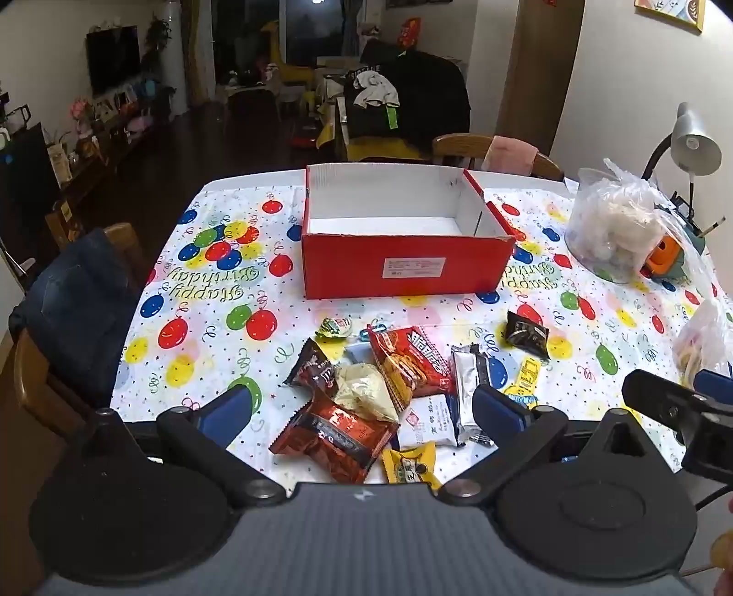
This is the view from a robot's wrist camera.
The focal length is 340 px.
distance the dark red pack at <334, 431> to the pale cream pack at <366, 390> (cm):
5.1
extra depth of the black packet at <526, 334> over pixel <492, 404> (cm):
29.8
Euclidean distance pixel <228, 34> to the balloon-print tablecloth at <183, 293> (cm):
490.0
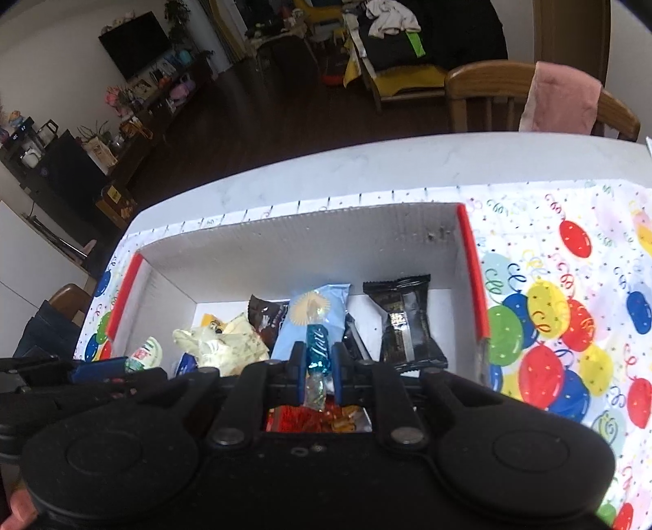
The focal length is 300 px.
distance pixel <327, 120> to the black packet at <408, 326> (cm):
188.8
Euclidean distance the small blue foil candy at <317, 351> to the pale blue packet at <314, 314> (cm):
10.2
